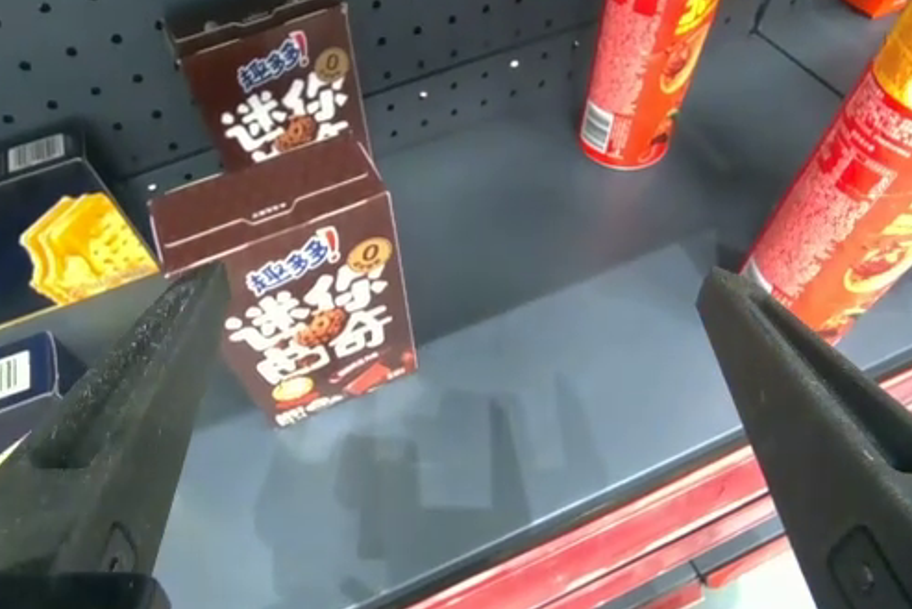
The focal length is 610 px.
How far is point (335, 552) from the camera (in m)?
0.311
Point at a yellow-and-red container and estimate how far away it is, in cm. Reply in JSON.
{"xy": [661, 10], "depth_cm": 34.2}
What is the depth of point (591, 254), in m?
0.406
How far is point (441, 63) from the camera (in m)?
0.431
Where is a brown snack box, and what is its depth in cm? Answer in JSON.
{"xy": [291, 219], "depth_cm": 22.9}
